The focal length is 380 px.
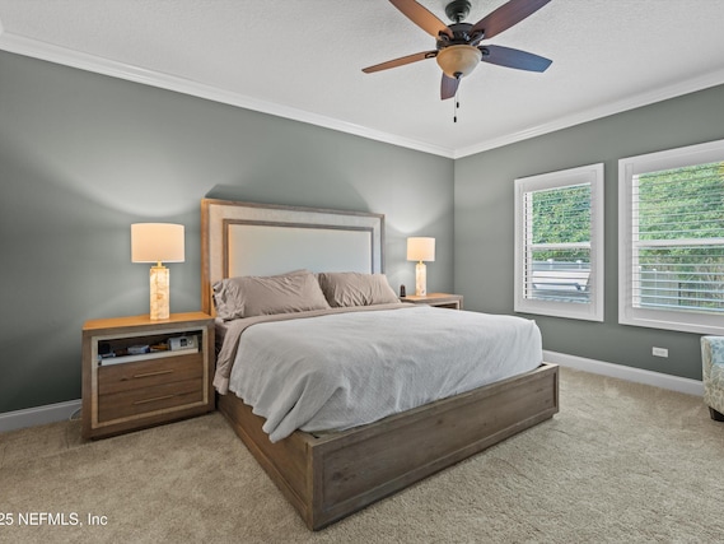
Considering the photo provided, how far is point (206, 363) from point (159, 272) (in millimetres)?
774

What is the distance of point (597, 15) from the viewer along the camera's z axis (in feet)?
7.74

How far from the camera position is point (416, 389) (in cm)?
201

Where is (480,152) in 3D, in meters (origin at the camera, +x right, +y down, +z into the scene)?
(1.60, -1.61, 5.08)

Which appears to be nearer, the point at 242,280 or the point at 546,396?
the point at 546,396

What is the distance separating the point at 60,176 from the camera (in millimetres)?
2905

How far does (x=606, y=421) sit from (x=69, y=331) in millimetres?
4041

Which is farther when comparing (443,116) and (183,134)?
(443,116)

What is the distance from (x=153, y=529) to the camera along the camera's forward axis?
1692 millimetres

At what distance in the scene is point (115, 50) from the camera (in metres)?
2.89

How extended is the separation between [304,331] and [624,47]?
3023 millimetres

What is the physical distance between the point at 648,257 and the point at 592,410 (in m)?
1.64

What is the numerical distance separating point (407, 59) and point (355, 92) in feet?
4.32

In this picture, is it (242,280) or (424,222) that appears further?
(424,222)

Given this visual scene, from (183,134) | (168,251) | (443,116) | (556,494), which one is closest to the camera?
(556,494)

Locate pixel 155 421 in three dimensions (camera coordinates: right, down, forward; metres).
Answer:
(-1.44, 1.04, 2.71)

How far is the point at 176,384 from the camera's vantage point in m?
2.79

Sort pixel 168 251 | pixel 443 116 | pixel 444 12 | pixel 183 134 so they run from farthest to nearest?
pixel 443 116
pixel 183 134
pixel 168 251
pixel 444 12

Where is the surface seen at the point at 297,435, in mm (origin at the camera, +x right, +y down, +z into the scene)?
(-293, 741, 1747)

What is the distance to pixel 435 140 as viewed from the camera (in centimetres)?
496

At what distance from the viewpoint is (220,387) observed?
2623 mm

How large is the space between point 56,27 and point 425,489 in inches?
146

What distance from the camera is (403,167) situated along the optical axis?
491 centimetres
